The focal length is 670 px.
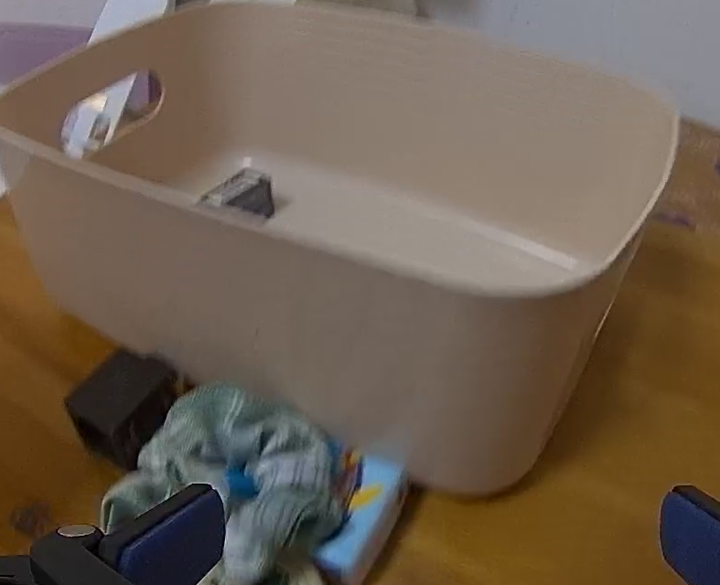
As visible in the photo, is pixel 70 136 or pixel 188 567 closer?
pixel 188 567

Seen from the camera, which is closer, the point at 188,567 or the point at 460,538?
the point at 188,567

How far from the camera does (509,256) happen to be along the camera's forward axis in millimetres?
384

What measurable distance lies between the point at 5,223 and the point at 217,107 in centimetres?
16.9

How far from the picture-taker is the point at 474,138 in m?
0.38

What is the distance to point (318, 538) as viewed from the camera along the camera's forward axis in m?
0.23

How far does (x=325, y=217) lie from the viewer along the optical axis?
417 millimetres

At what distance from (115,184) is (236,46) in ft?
0.74

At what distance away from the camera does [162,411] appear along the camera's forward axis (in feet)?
0.92

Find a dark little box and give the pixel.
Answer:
(242, 196)

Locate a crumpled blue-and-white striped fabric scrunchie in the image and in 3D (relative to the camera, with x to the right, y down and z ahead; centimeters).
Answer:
(247,470), at (-4.0, 6.1, 23.2)

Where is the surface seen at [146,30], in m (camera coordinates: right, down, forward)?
(-0.131, -0.157, 0.379)

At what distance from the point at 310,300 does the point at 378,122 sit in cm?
21.9

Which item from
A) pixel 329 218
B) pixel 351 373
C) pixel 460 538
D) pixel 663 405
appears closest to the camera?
pixel 351 373

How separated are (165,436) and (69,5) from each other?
0.72 m

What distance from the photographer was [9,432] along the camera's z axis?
0.29 metres

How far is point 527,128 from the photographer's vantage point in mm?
356

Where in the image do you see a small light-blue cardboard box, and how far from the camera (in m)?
[370,511], 0.238 m

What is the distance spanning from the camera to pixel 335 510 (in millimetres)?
231

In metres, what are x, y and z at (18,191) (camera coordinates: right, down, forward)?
(-0.157, -0.047, 0.284)
